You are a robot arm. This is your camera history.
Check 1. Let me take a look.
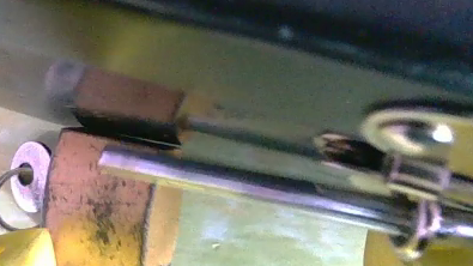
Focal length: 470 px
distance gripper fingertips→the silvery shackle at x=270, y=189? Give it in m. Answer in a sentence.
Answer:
That's about 0.030 m.
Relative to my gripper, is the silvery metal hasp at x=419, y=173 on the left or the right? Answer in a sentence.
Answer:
Pretty sure it's right.
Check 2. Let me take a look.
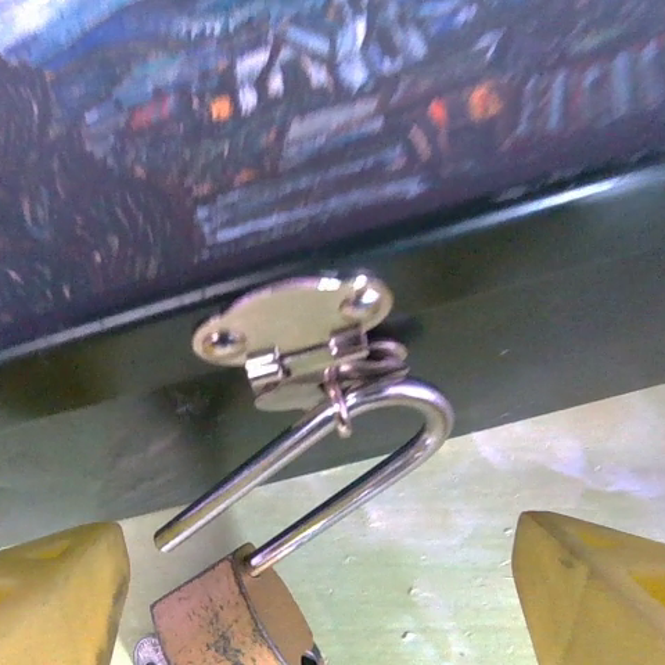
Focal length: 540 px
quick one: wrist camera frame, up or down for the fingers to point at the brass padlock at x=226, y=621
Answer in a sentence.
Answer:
Head down to aim at the brass padlock at x=226, y=621.
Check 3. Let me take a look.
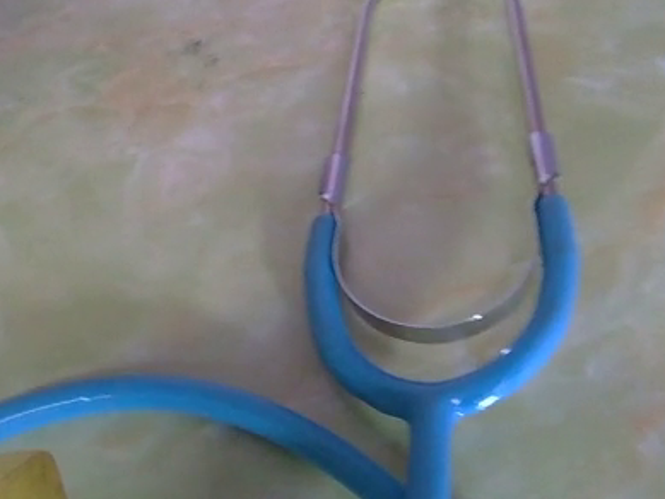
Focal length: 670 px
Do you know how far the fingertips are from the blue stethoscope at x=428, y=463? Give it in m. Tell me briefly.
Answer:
roughly 0.042 m
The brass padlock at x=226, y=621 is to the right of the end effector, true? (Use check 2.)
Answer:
nope
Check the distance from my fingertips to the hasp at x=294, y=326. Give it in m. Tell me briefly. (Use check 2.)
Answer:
Something like 0.049 m.
